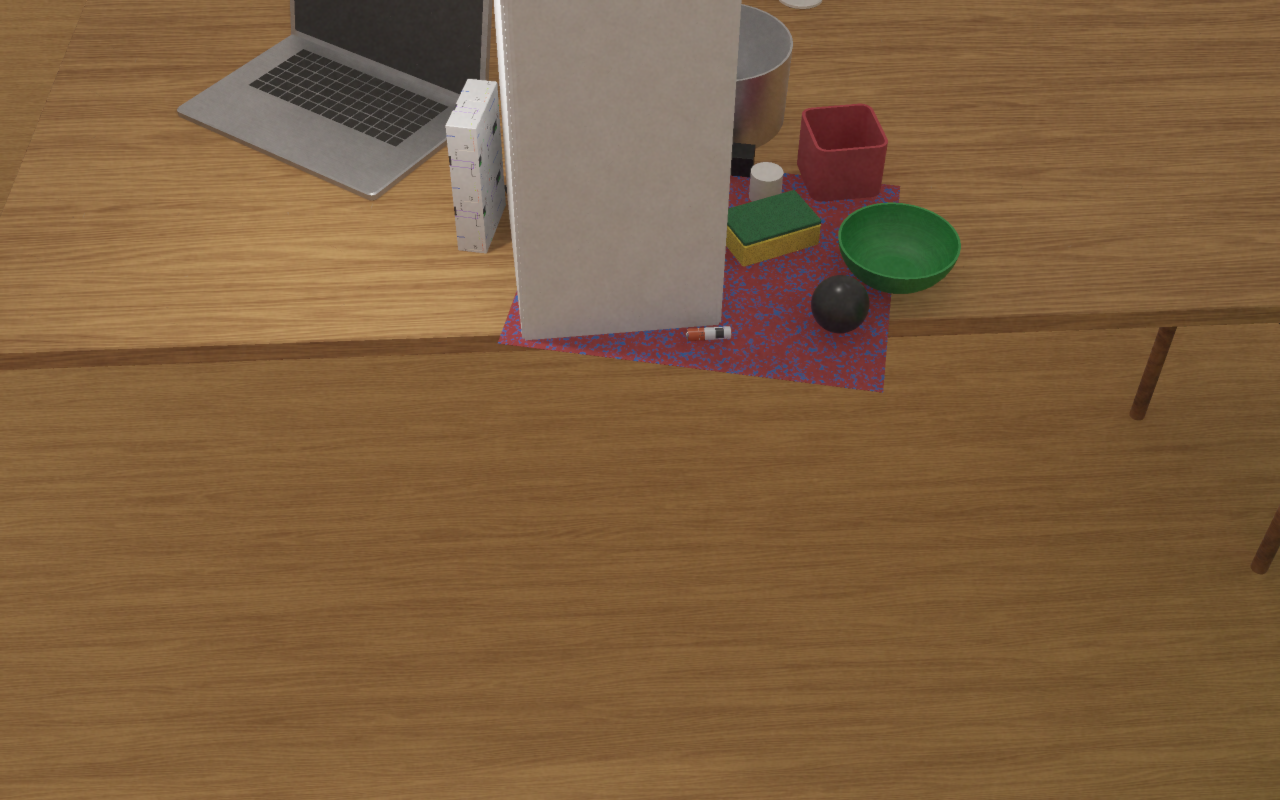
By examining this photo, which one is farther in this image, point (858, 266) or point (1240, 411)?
point (1240, 411)

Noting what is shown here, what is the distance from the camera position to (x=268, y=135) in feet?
6.342

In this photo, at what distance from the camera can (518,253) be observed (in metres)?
1.584

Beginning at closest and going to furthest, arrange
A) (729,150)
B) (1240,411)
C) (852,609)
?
(729,150) → (852,609) → (1240,411)

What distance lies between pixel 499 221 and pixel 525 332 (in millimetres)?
225

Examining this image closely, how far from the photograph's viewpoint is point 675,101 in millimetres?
1468

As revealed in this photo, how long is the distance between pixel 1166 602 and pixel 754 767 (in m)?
0.766

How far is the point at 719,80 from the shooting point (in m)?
1.457

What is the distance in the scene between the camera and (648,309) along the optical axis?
166.2cm

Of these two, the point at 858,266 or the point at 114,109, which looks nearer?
the point at 858,266

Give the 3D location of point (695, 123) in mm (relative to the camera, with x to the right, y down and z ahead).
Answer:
(57, -283, 1490)

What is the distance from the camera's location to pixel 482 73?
76.85 inches

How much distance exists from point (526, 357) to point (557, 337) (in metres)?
1.146

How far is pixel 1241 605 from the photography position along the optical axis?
2.405 meters

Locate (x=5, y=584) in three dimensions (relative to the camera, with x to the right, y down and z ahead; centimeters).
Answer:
(-105.3, 30.6, 241.5)

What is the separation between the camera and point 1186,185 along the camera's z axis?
6.206ft

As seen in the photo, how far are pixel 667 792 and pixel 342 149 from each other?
3.396ft
